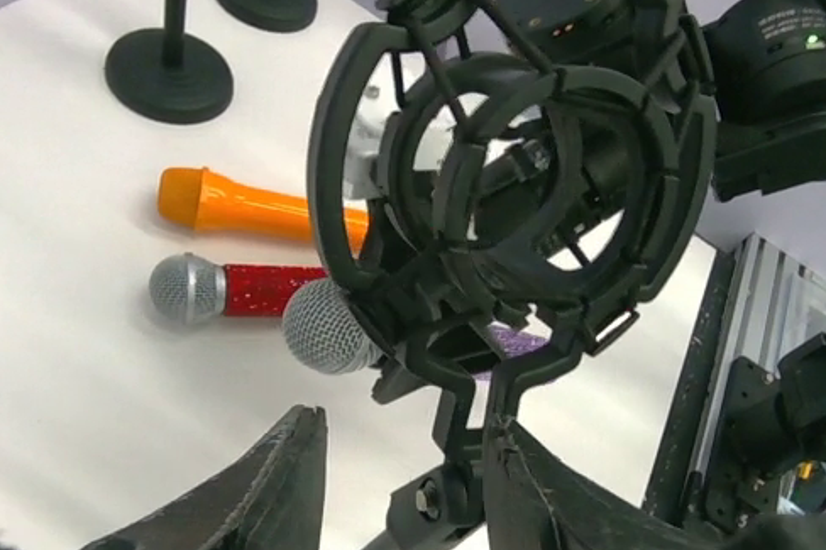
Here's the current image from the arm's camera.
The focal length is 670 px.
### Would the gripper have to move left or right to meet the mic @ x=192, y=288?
Left, as far as I can tell.

